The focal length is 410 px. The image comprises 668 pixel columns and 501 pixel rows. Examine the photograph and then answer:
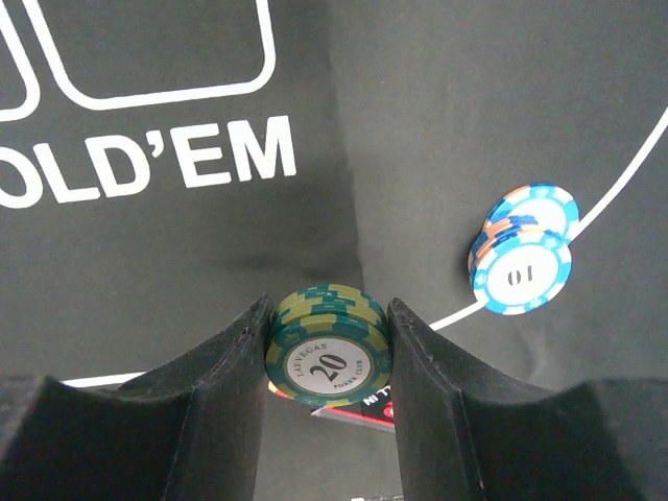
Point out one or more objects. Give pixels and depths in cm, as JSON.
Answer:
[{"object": "black printed felt mat", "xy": [157, 261], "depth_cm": 16.9}]

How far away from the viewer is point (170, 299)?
0.179 meters

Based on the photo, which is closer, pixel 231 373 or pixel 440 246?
pixel 231 373

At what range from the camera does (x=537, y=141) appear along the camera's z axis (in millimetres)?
154

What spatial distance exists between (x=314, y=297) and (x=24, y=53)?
0.394ft

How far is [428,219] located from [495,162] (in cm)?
3.3

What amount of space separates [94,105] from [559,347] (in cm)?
23.3

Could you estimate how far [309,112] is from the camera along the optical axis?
0.143 metres

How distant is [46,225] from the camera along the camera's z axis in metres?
0.158

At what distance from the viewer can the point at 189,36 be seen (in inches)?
5.08

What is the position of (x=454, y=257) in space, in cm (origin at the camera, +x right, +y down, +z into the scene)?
(5.2, 0.1, 17.8)

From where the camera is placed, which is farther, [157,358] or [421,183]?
[157,358]

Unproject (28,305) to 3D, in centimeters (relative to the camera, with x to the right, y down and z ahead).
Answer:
(-13.3, 2.2, 17.5)

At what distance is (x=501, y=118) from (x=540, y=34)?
0.093ft

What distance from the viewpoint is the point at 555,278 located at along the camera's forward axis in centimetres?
16.7

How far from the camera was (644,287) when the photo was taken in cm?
19.4

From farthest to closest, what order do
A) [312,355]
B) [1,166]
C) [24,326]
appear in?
[24,326]
[1,166]
[312,355]

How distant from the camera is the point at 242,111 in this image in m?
0.142
